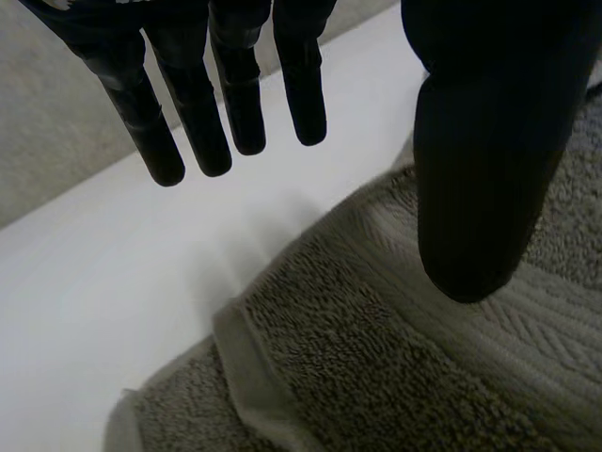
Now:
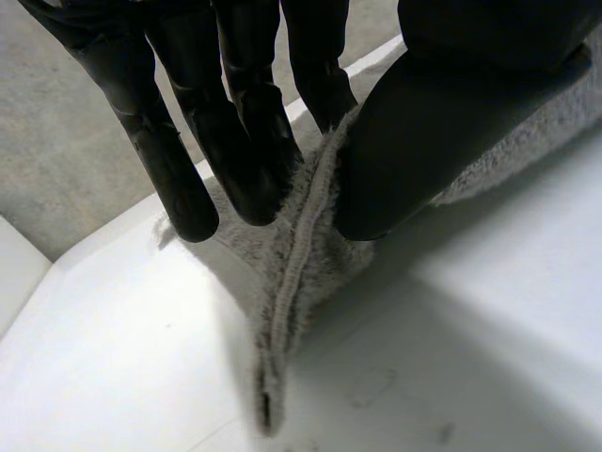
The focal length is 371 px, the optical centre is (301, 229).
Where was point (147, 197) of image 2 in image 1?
[55, 198]
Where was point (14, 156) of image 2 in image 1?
out of view
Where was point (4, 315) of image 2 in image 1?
out of view
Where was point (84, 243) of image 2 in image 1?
out of view
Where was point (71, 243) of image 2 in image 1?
out of view
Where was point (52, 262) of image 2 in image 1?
out of view
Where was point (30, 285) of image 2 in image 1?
out of view
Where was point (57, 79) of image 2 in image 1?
out of view
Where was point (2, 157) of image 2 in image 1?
out of view
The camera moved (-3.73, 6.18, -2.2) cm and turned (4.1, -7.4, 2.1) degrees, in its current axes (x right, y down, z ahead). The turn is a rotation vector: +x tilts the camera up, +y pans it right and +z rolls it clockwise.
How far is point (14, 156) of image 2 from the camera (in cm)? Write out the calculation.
Match in image 1: out of view, so can't triangulate
Depth ~ 54.4 cm
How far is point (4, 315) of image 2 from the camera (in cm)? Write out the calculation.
Match in image 1: out of view, so can't triangulate
Depth ~ 43.8 cm
